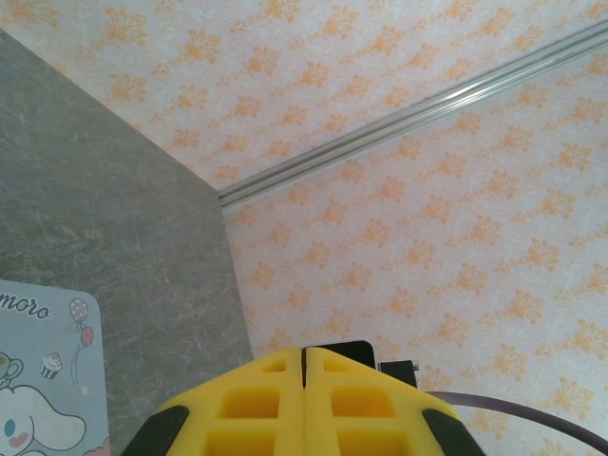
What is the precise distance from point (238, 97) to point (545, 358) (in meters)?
0.645

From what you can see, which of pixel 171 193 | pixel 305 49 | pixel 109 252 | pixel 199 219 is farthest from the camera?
pixel 199 219

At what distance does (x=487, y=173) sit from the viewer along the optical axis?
693 millimetres

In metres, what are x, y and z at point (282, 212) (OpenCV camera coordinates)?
(-0.036, -0.036, 0.811)

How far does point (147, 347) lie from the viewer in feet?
1.400

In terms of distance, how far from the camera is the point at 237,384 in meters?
0.070

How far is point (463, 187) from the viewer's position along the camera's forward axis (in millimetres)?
701

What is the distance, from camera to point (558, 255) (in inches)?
24.28

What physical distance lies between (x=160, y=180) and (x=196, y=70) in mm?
178

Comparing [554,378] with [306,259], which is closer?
[554,378]

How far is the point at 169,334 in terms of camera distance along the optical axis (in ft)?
1.551

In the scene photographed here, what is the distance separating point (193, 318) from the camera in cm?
53.8

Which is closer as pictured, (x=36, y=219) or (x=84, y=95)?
(x=36, y=219)

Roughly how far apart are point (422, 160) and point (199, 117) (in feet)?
1.419

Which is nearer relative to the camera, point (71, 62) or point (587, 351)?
point (71, 62)

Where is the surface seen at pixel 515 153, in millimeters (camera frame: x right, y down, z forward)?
(401, -140, 688)

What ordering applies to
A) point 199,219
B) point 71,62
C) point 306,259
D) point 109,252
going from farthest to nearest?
point 306,259 → point 199,219 → point 71,62 → point 109,252

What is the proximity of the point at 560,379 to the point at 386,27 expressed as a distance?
1.981 feet

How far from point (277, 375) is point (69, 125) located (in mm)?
482

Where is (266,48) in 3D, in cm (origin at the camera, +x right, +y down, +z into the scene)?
(-4.8, -26.3, 54.3)

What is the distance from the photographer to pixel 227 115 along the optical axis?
2.105 ft

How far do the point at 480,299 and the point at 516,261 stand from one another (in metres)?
0.090

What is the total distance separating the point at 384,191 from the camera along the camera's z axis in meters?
0.749
